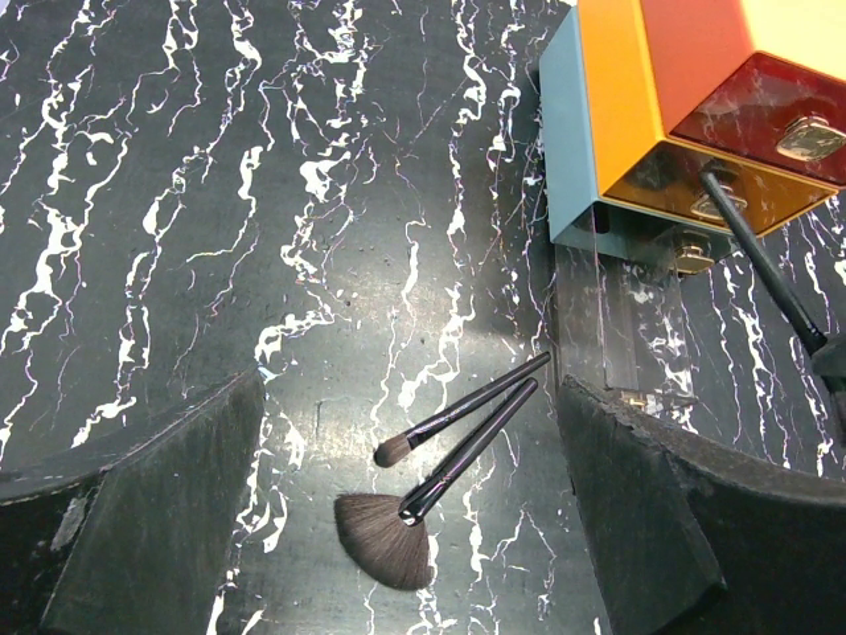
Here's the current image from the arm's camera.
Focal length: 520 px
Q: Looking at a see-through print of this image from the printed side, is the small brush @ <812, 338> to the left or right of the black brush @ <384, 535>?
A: right
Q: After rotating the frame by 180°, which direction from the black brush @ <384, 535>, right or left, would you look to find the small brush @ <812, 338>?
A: left
